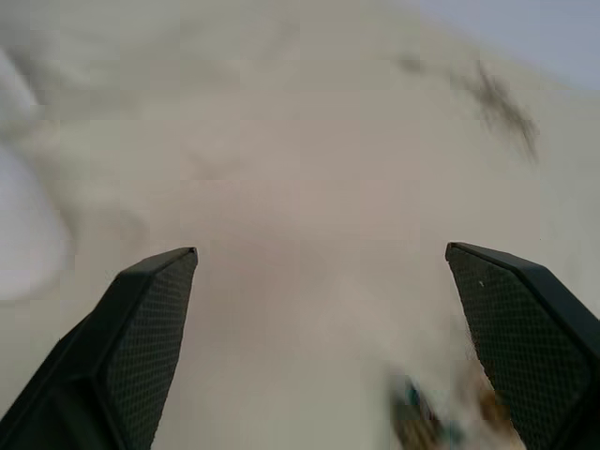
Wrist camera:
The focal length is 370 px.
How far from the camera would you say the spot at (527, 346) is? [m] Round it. 0.07
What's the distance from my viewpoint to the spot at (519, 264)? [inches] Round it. 3
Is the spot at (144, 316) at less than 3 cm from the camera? Nope
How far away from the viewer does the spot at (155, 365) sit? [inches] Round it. 3
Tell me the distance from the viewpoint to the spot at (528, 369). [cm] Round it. 7
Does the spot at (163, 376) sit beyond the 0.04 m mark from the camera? Yep
